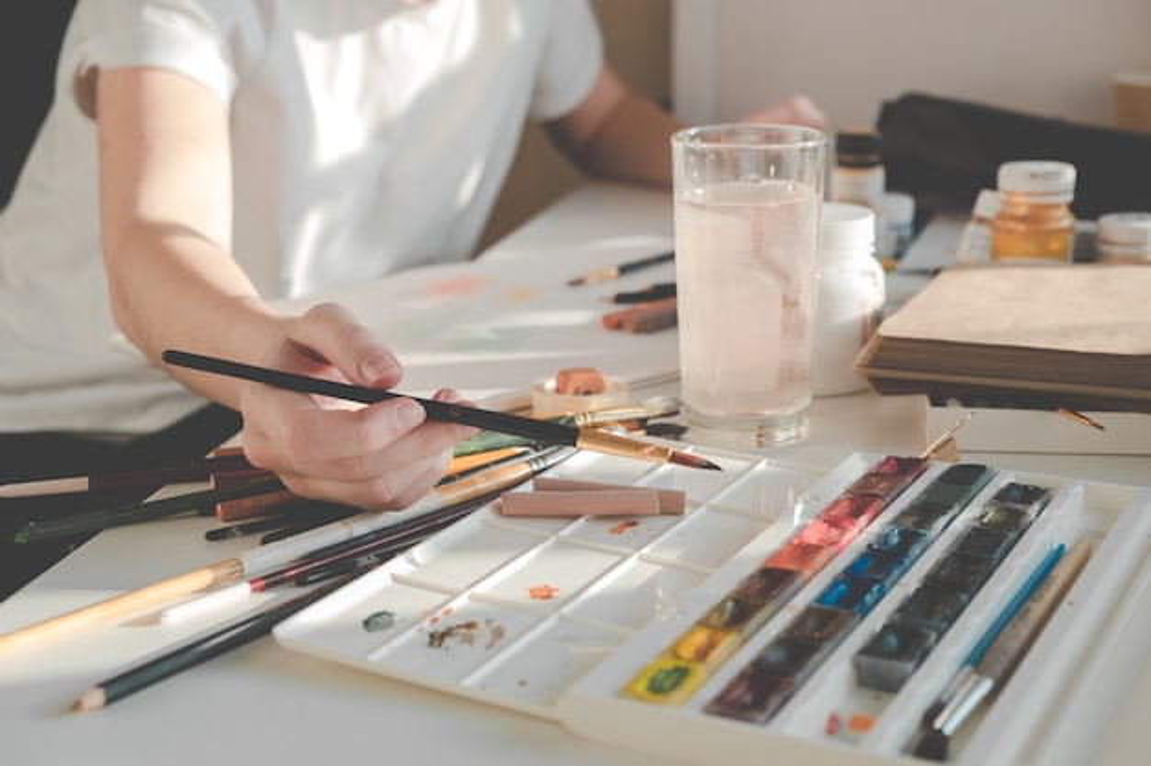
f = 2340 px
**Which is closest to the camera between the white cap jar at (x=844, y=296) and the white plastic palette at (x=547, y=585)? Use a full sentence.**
Of the white cap jar at (x=844, y=296) and the white plastic palette at (x=547, y=585), the shallower in depth is the white plastic palette.

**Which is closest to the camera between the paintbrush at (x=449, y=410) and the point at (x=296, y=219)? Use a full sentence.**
Of the paintbrush at (x=449, y=410) and the point at (x=296, y=219), the shallower in depth is the paintbrush at (x=449, y=410).

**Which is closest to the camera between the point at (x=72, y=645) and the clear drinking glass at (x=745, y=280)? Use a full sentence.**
Of the point at (x=72, y=645) and the clear drinking glass at (x=745, y=280), the shallower in depth is the point at (x=72, y=645).

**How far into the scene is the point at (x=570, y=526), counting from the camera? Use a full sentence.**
The depth of the point at (x=570, y=526) is 91.0 centimeters.

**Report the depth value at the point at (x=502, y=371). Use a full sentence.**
Along the camera's viewing axis, the point at (x=502, y=371) is 112.2 centimeters out.

